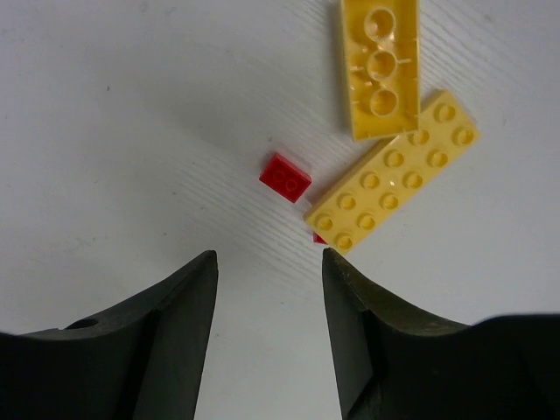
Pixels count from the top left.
Which of the red lego at pixel 281,174 or the yellow lego at pixel 399,165 would be the wrong answer to 'which is bigger in real life?'
=> the red lego
Rotate the picture so its right edge becomes the top. Is the yellow lego at pixel 399,165 now above or below the red lego at pixel 281,174?
=> above
If this image were rotated a full 360 degrees, on which side of the yellow lego at pixel 399,165 would the red lego at pixel 281,174 be, right or left?
=> left
